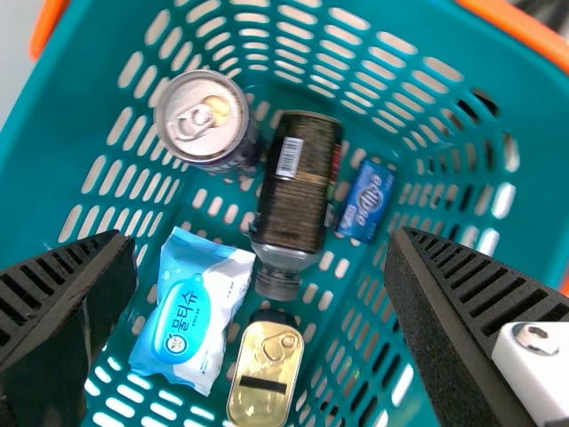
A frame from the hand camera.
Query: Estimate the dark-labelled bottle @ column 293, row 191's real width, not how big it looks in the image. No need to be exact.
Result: 6 cm.
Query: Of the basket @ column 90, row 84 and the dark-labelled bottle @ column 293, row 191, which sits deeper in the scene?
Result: The dark-labelled bottle.
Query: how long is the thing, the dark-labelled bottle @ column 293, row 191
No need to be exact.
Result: 17 cm.
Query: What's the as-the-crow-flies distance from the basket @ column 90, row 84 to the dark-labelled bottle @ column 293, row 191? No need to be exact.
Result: 16 cm.
